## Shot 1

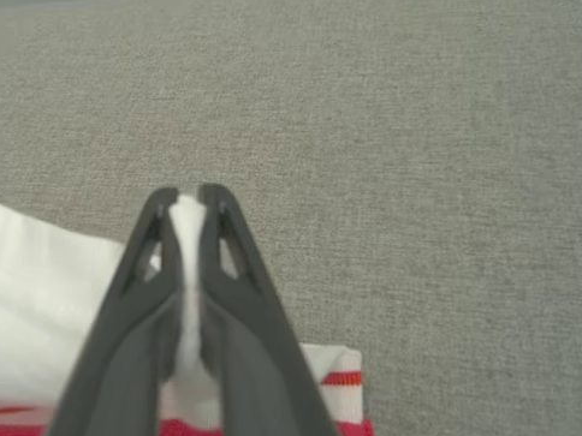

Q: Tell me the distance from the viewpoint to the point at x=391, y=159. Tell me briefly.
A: Depth: 22.6 cm.
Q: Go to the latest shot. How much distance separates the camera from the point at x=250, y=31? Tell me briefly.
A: 28.0 cm or so.
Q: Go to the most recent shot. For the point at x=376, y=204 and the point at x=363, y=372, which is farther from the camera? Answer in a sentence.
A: It would be the point at x=376, y=204.
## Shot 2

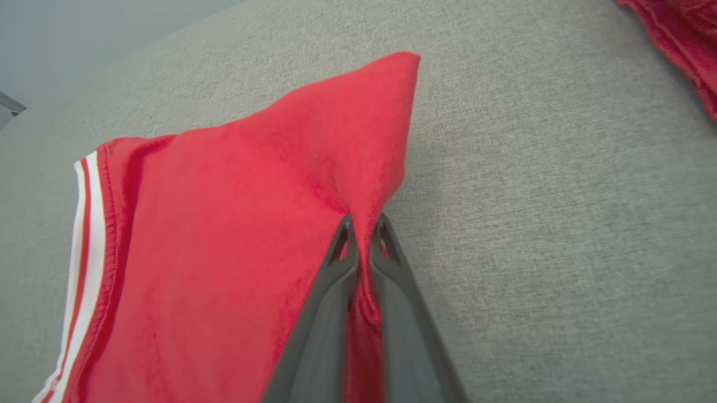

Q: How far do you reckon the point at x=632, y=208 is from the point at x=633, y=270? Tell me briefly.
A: 2.6 cm or so.
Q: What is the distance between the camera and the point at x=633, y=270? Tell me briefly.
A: Maybe 11.6 cm.
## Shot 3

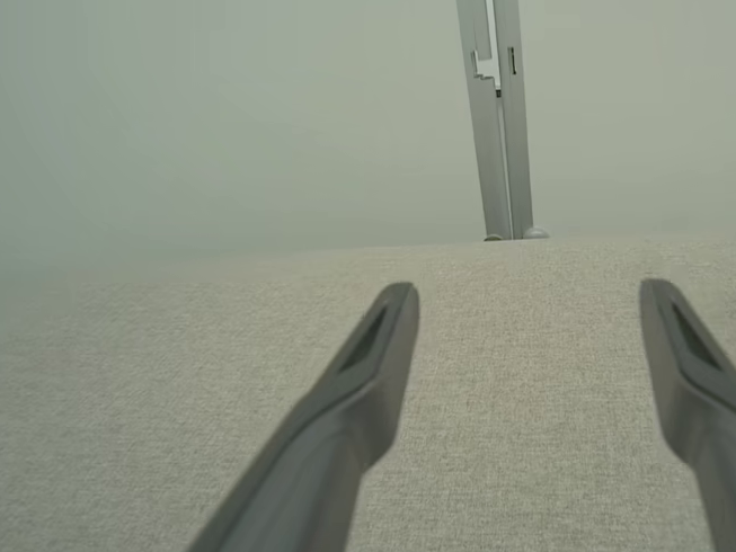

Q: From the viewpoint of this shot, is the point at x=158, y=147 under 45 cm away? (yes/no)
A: no
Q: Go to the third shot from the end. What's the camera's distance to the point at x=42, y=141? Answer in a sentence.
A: I'd estimate 25.1 cm.
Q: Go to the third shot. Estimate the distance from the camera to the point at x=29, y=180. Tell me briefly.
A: Approximately 91.9 cm.
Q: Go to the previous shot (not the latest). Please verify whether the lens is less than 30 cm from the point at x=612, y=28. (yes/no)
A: yes
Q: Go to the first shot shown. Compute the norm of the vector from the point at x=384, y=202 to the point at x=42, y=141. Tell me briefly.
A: Roughly 14.9 cm in a straight line.
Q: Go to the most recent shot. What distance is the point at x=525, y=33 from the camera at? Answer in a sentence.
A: The camera is 57.7 cm from the point at x=525, y=33.
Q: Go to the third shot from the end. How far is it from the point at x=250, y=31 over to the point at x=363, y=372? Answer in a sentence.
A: I'd say 16.9 cm.
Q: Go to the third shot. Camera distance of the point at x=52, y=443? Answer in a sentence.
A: The point at x=52, y=443 sits about 37.0 cm away.
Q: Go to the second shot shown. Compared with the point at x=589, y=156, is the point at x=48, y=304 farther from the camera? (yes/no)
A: yes
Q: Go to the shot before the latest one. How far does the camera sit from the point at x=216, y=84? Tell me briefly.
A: Maybe 23.8 cm.
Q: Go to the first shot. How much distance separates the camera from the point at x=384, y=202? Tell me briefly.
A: About 21.6 cm from the camera.
